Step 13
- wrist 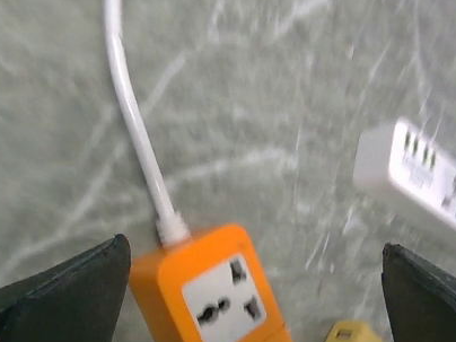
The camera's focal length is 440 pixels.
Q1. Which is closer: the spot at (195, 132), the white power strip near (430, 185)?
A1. spot at (195, 132)

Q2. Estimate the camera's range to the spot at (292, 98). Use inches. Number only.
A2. 11.0

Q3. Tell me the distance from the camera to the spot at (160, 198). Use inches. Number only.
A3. 8.4

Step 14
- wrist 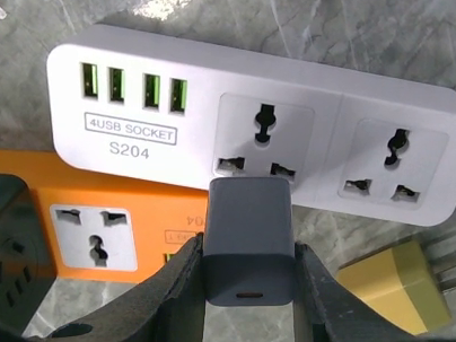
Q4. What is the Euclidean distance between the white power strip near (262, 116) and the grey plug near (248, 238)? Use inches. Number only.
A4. 1.9

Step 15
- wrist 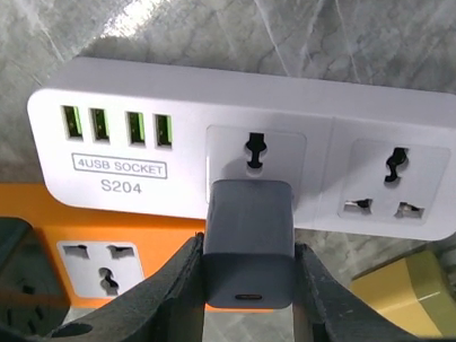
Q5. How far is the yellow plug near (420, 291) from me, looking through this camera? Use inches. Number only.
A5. 7.3

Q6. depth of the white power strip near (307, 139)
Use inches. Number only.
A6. 5.8

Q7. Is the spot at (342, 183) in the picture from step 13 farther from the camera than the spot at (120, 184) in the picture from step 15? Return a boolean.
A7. true

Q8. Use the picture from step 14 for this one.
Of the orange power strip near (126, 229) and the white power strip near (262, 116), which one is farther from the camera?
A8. orange power strip

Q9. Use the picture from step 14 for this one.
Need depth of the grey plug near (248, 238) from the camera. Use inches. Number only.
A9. 5.3

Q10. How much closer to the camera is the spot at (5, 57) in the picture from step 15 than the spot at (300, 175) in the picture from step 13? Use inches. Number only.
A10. 3.5

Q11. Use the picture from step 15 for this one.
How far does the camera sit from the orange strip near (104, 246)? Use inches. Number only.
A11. 7.3

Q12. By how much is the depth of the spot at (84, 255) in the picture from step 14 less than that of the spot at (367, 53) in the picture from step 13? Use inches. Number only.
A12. 5.2

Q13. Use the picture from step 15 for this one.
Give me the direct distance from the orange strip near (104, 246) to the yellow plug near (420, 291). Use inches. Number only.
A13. 5.4

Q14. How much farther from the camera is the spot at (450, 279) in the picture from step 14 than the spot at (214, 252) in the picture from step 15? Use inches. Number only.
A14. 3.3

